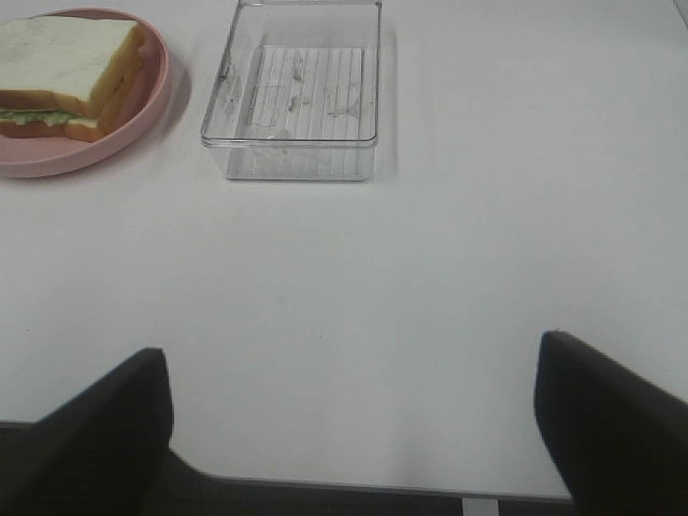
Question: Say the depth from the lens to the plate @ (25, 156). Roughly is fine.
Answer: 18 inches

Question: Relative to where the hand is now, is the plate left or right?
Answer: left

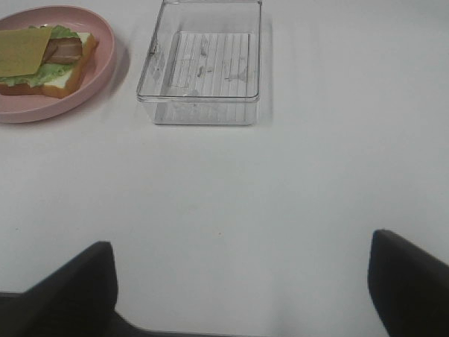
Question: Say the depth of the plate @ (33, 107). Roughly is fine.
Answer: 18 inches

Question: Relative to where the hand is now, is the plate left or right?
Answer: left

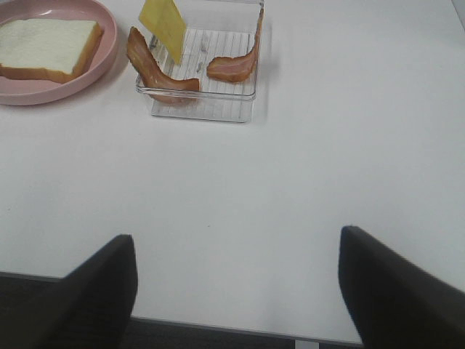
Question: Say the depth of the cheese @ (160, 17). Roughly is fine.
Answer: 18 inches

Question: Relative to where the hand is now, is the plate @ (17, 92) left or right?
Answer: left

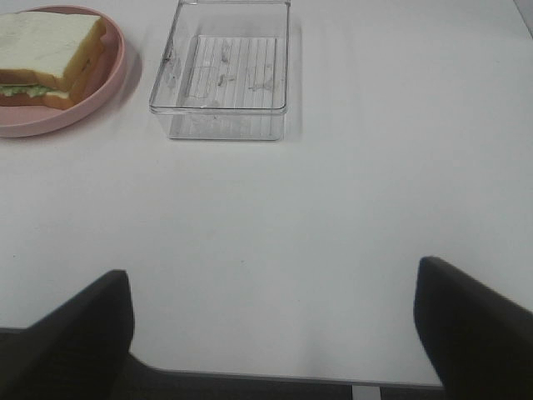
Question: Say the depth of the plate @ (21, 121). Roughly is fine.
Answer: 18 inches

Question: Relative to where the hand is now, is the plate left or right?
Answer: left

